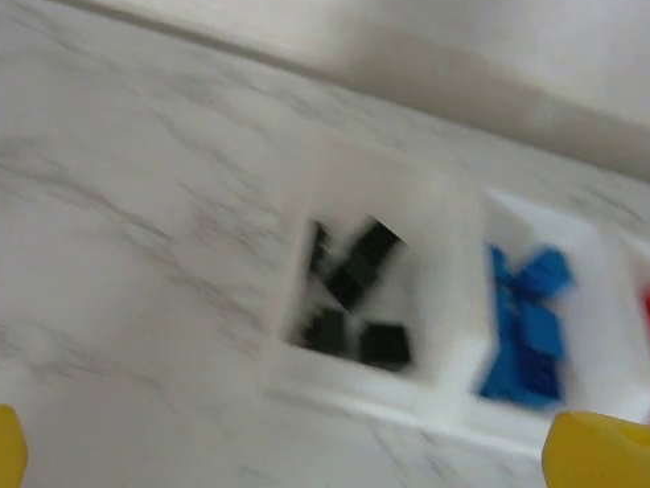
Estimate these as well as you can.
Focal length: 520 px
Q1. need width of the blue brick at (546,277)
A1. Approximately 4.2cm.

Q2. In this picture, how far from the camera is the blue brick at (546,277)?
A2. Approximately 39.9cm.

